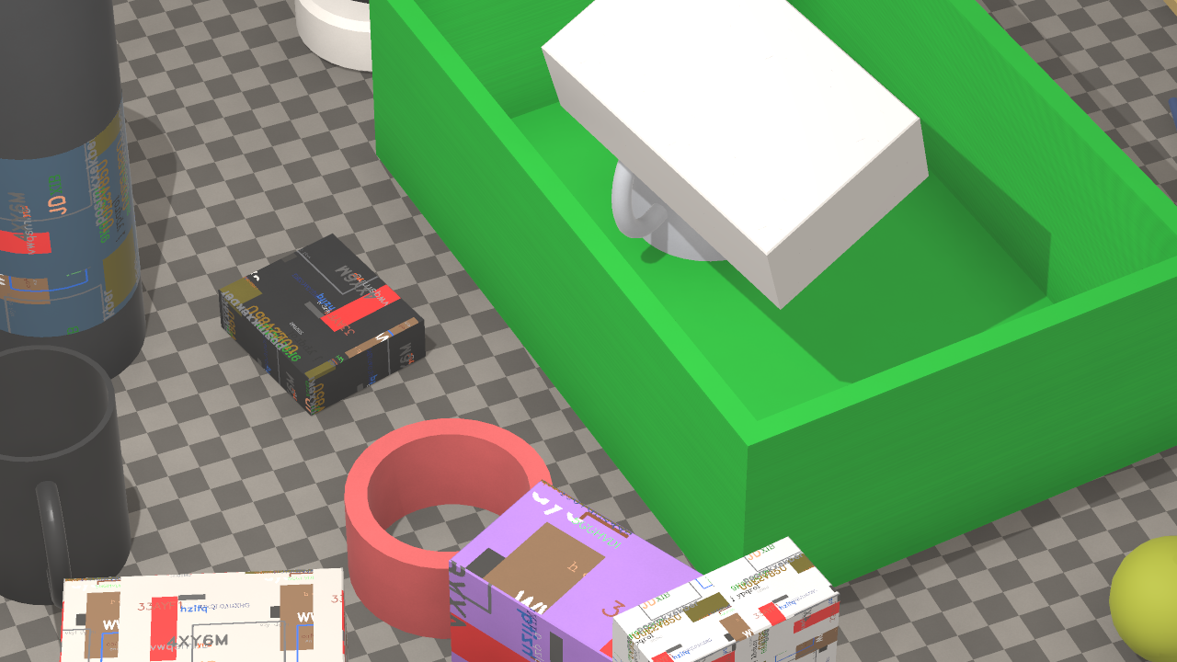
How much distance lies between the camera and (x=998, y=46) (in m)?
1.96

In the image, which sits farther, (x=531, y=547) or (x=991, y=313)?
(x=991, y=313)

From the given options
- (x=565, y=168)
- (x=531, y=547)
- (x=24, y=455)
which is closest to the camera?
(x=531, y=547)

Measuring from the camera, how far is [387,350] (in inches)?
76.62

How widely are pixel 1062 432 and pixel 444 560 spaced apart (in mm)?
304

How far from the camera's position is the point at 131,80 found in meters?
2.12

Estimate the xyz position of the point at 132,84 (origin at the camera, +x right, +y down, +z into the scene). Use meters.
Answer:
(-0.245, -0.133, 2.120)

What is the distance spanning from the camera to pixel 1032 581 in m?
1.86

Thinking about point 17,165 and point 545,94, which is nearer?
point 17,165

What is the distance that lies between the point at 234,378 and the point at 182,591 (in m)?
0.22

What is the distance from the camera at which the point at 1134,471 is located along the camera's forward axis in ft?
6.28

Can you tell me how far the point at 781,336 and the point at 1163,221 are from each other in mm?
215

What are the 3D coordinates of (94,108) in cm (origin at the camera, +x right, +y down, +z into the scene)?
(-23.1, -10.4, 184.2)

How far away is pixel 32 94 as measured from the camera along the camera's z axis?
1.81 meters

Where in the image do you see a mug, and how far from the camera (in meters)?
(63,489), 1.799 meters

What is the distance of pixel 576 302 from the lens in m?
1.89

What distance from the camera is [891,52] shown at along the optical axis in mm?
2061

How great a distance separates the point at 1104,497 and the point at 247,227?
0.47m
